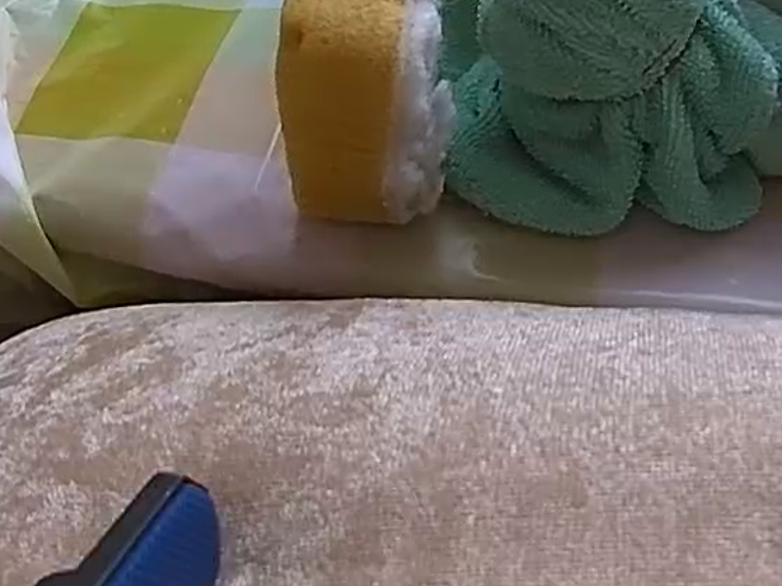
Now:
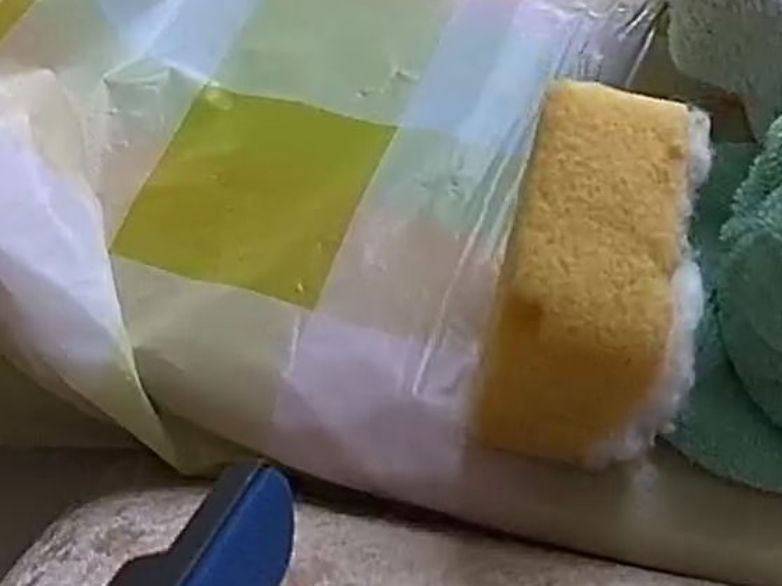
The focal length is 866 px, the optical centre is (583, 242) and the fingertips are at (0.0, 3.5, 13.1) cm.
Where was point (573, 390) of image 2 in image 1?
[343, 108]
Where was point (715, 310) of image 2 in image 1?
[491, 88]
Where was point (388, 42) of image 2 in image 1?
out of view
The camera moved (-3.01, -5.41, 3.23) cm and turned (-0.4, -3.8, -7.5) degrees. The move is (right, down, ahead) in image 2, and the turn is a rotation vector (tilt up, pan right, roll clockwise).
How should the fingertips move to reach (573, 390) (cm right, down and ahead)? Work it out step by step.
Same point in image 1: (343, 108)
Lens distortion: small
With the camera's turn undone = (343, 108) rotated by (0.4, 3.8, 7.5) degrees = (423, 78)
Disparity in y = 78 - 390 = -312 px
Pixels from centre = 78 - 242 = -164 px
Depth = (focal length * move down - pixels from centre * move ahead) / disparity = (866 * (-5.41) - (-164) * 3.23) / (-312) = (-4685.06 - (-529.72)) / (-312) = -4155.34 / (-312) = 13.3 cm
Right of the camera = (x - centre x) * depth / focal length = (573 - 583) * 13.3 / 866 = -0.2 cm
Down from the camera = (y - centre y) * depth / focal length = (390 - 242) * 13.3 / 866 = 2.3 cm
From the fingertips = (right, down, depth) - fingertips = (-0.2, 2.3, 13.3) - (0.0, 3.5, 13.1) = (-0.2, -1.2, 0.2) cm
Between the fingers? maybe
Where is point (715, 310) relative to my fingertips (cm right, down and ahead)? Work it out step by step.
Same point in image 1: (491, 88)
Lens distortion: small
With the camera's turn undone = (491, 88) rotated by (0.4, 3.8, 7.5) degrees = (570, 75)
Disparity in y = 75 - 310 = -235 px
Pixels from centre = 75 - 242 = -167 px
Depth = (focal length * move down - pixels from centre * move ahead) / disparity = (866 * (-5.41) - (-167) * 3.23) / (-235) = (-4685.06 - (-539.41)) / (-235) = -4145.65 / (-235) = 17.6 cm
Right of the camera = (x - centre x) * depth / focal length = (715 - 583) * 17.6 / 866 = 2.7 cm
Down from the camera = (y - centre y) * depth / focal length = (310 - 242) * 17.6 / 866 = 1.4 cm
From the fingertips = (right, down, depth) - fingertips = (2.7, 1.4, 17.6) - (0.0, 3.5, 13.1) = (2.7, -2.1, 4.5) cm
Between the fingers? no
